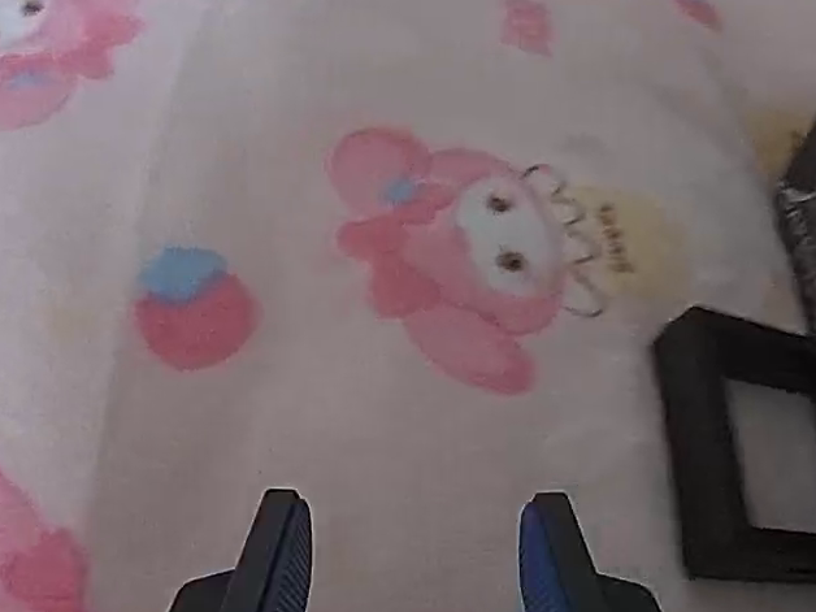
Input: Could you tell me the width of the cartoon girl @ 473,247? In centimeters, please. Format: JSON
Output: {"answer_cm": 8}
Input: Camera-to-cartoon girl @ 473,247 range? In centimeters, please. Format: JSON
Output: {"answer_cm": 21}
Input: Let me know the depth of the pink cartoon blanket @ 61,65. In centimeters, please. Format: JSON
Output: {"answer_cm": 21}
